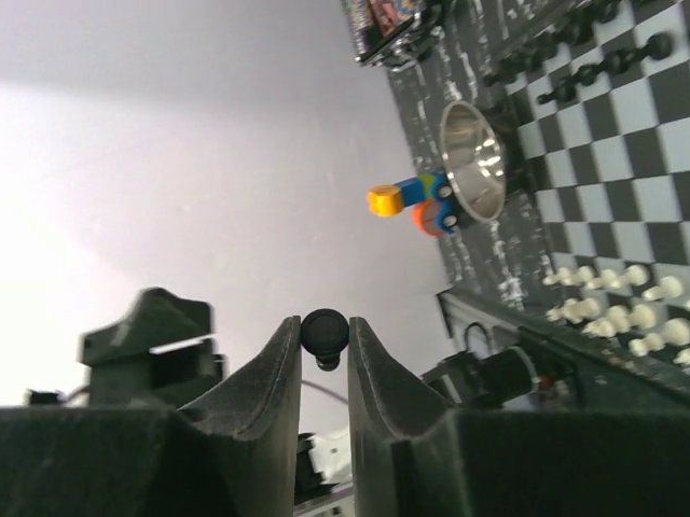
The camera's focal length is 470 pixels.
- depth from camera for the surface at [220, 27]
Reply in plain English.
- 80.4 cm, roughly.
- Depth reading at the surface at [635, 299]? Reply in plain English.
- It's 37.5 cm away.
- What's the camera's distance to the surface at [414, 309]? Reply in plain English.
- Its depth is about 93.2 cm.
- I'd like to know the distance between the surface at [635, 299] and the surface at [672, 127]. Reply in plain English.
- Estimated: 14.4 cm.
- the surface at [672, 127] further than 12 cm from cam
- yep
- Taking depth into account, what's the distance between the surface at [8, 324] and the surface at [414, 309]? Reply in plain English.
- Roughly 75.4 cm.
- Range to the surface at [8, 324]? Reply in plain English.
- Somewhere near 81.2 cm.
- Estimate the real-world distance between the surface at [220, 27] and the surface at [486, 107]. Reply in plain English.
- 52.1 cm
